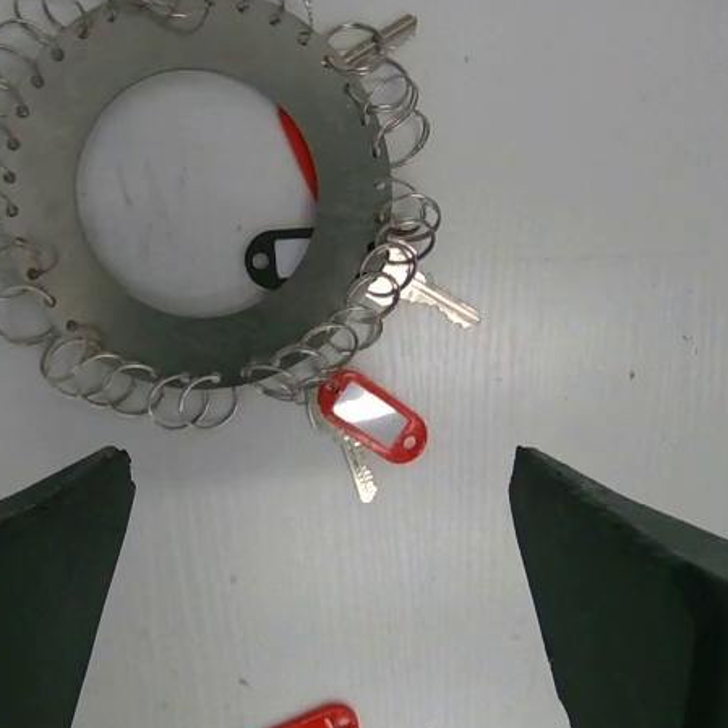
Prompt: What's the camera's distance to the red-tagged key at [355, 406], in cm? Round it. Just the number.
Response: 25

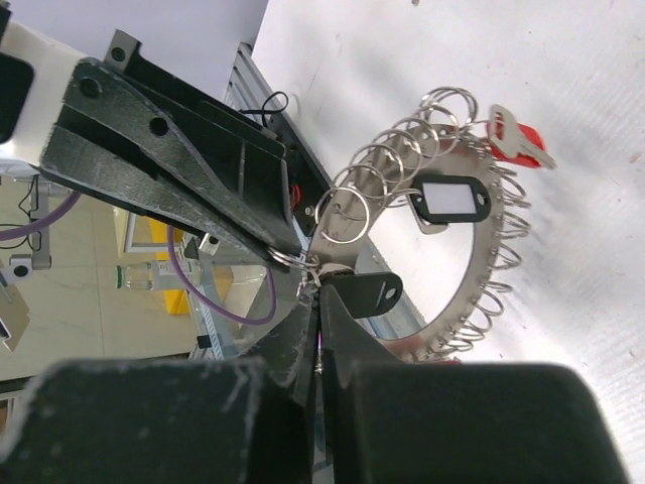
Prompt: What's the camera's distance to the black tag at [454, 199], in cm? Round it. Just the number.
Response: 17

